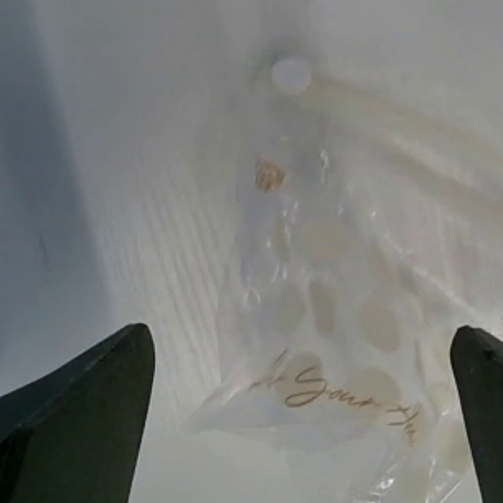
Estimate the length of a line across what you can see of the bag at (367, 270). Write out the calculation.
Real size ≈ 16.6 cm
Opposite edges: (244, 432), (472, 135)
Apparent size = √((472 − 244)² + (432 − 135)²) = 374 px
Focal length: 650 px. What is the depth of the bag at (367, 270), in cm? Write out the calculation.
Distance = focal length × real size ÷ apparent size = 650 × 16.6 ÷ 374 = 28.9 cm
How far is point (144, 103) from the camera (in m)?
0.26
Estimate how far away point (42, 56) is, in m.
0.26
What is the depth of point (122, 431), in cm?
12.6
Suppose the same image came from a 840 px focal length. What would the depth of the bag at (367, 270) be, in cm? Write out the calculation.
Distance = focal length × real size ÷ apparent size = 840 × 16.6 ÷ 374 = 37.3 cm
